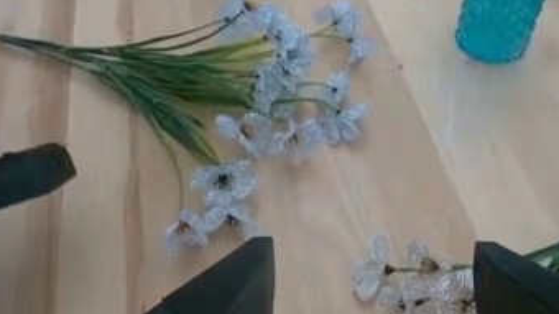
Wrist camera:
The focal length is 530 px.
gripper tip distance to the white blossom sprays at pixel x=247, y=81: 271 mm
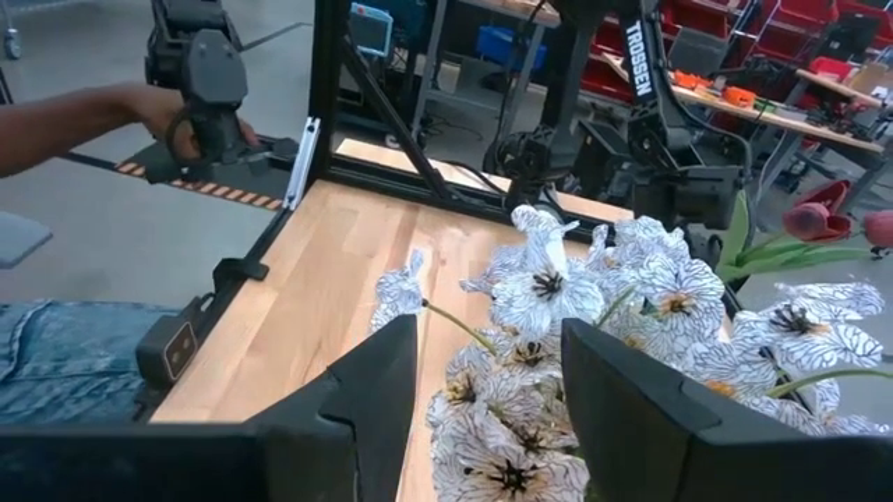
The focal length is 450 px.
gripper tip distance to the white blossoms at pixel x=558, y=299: 43 mm
